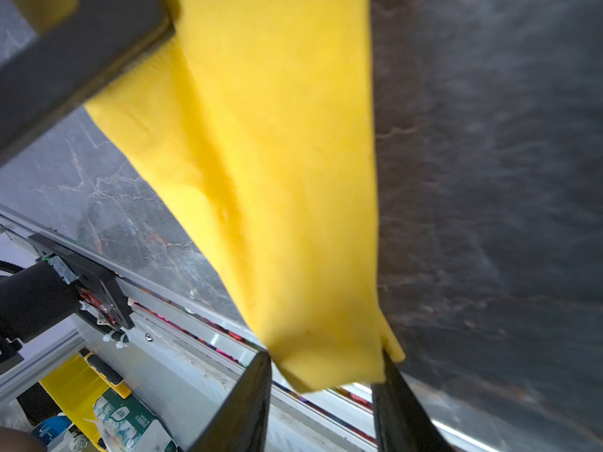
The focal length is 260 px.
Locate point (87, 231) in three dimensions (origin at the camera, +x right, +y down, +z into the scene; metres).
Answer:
(-0.179, 0.003, 0.234)

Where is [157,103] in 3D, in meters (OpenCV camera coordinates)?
(-0.039, -0.032, 0.074)

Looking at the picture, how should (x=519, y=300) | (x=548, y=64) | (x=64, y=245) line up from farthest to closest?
(x=64, y=245) → (x=519, y=300) → (x=548, y=64)

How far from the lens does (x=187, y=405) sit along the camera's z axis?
33.7 cm

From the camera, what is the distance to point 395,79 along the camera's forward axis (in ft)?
0.176

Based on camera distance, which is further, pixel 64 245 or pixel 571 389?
pixel 64 245

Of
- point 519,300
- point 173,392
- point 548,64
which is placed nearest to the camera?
point 548,64

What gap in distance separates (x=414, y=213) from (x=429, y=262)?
0.047 feet

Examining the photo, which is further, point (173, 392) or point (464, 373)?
point (173, 392)

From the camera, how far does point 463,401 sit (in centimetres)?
8.7

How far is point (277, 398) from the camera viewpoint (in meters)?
0.182

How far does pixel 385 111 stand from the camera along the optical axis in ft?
0.189

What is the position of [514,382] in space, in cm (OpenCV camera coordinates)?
(6.2, 4.2, 7.2)

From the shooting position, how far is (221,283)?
0.144m

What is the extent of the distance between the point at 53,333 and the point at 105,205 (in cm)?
57.3

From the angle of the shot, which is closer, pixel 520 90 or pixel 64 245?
pixel 520 90

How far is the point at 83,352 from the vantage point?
0.607m

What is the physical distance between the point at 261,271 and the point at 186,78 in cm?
5.7

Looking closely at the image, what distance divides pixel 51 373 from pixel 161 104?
0.802 m

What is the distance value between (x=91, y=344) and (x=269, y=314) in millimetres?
655

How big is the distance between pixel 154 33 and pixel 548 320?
111 mm

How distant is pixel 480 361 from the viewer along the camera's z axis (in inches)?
2.98

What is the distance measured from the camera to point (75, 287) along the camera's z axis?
0.299 meters
